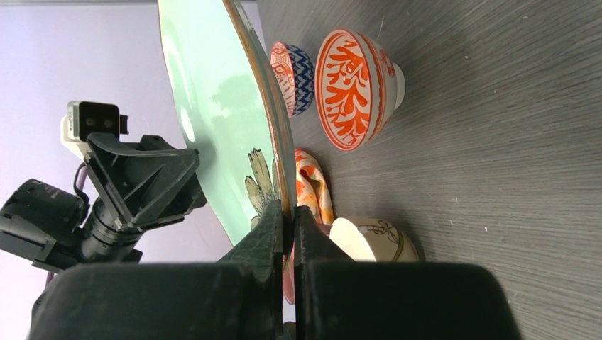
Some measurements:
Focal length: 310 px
**Under 100 mm from the camera, the spot at (536, 64)? True or false?**
False

**How far is the spot at (201, 219) from me, looking through this camera in mm?**
734 mm

**From the camera, how far is the spot at (353, 127) in mm?**
332 mm

**Does the spot at (348, 206) appear deeper in the image than the spot at (143, 128)? True or false?**
False

**Distance from the spot at (143, 128) to the spot at (363, 38) in mm?**
610 mm

**How far back from the lens is the spot at (363, 38) in mm?**
255 mm

